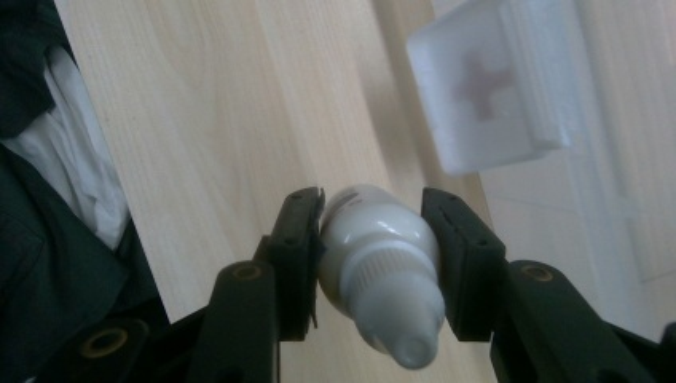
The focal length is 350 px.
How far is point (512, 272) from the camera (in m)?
0.070
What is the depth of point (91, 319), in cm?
27.8
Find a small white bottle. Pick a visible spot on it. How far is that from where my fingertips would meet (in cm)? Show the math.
Where the fingertips would meet: at (364, 211), depth ≈ 11.2 cm
Small white bottle: at (378, 264), depth ≈ 7.3 cm
Ahead = object depth - fingertip depth = 7.3 - 11.2 = -3.9 cm
Right of the fingertips ≈ 0.0 cm
Down from the fingertips ≈ 0.9 cm
Distance = √(ahead² + right² + down²) = √((-3.9)² + 0.0² + 0.9²) = 4.0 cm
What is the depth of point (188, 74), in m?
0.204
